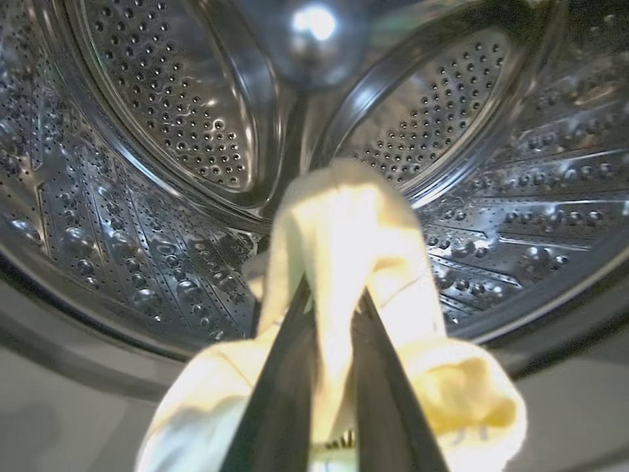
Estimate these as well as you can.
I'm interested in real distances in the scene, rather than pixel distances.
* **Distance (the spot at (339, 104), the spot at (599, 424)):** 0.358 m
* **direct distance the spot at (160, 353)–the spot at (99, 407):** 0.042 m
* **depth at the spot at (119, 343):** 0.174 m
